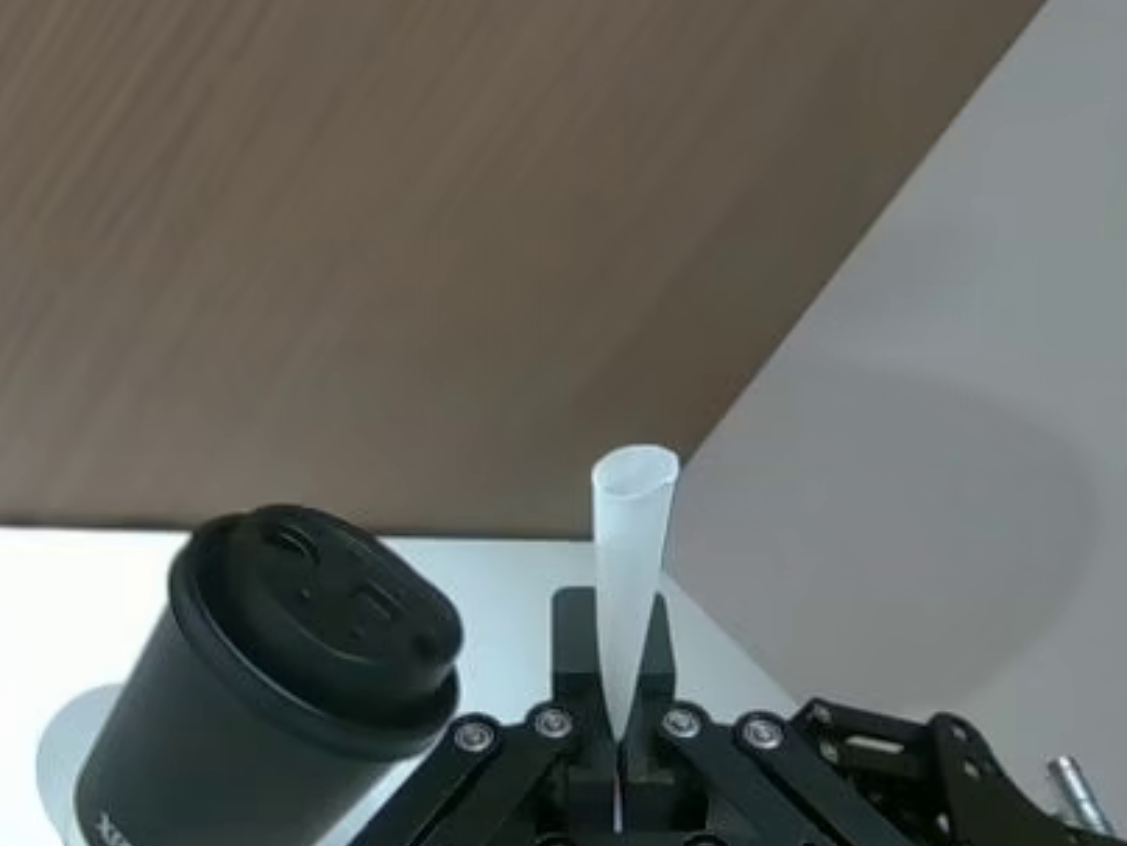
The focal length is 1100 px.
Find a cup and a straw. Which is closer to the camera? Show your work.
Cup: pixel (249, 724), depth ≈ 27.6 cm
Straw: pixel (631, 545), depth ≈ 15.7 cm
Comparison: 15.7 < 27.6
Closer: straw
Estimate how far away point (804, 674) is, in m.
0.791
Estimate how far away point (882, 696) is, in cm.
75.3
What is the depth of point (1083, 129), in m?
0.706
